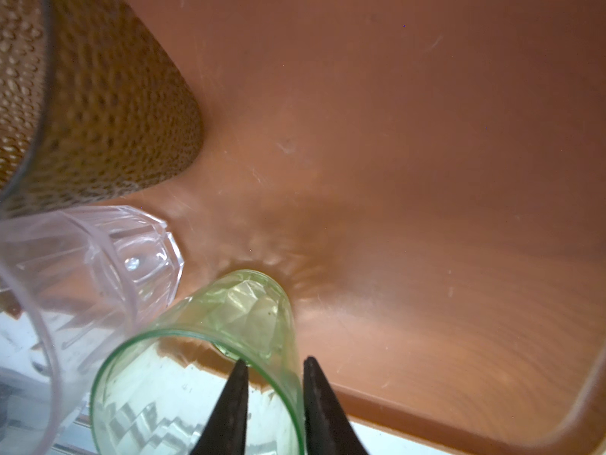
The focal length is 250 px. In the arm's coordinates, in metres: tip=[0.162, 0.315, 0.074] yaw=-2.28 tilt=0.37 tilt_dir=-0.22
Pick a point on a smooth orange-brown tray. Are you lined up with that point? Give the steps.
Smooth orange-brown tray: pixel (420, 168)
Spot straight below the gripper: (285, 304)
Error right in the image ~ 0.069 m
Error up in the image ~ 0.072 m
Image right, in the arm's axes = (cos(yaw), sin(yaw)) = (cos(-2.28), sin(-2.28)) = (-0.651, -0.759)
Image up, in the arm's axes = (-sin(yaw), cos(yaw)) = (0.759, -0.651)
Move = error right * image right + error up * image up = 0.069 * (-0.651, -0.759) + 0.072 * (0.759, -0.651) = (0.010, -0.099) m
Goal = tip + move = (0.162, 0.315) + (0.010, -0.099) = (0.172, 0.216) m
Distance to move = sqrt(0.010**2 + (-0.099)**2) = 0.100 m
Lined up (within 0.02 m)? 0.100 >= 0.02, so no
